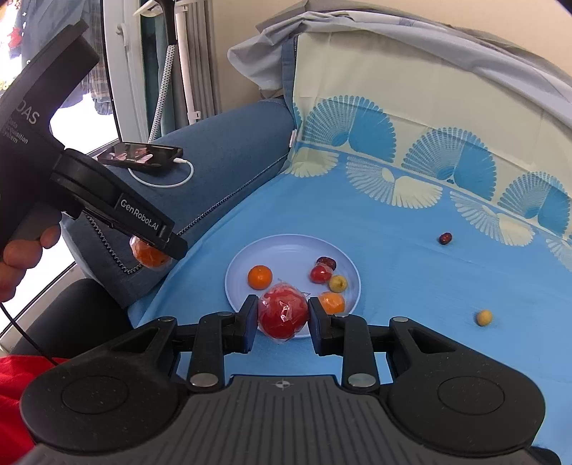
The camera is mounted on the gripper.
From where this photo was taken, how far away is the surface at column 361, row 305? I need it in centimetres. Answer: 36.9 centimetres
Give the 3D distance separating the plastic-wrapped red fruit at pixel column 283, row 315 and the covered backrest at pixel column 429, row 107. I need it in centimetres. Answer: 66.9 centimetres
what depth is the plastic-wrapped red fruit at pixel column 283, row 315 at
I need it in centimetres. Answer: 12.2 centimetres
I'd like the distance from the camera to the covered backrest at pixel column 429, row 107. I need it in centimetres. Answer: 54.3 centimetres
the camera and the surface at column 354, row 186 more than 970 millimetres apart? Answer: No
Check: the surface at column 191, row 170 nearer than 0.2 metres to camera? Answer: No
